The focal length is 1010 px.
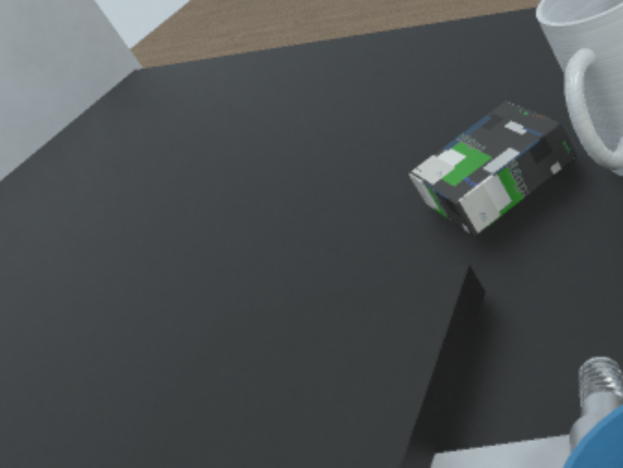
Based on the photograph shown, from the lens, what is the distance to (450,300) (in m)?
0.541

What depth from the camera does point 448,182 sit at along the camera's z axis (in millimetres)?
634

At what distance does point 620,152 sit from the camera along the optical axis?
55.0 cm

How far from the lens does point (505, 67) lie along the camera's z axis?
78.7cm
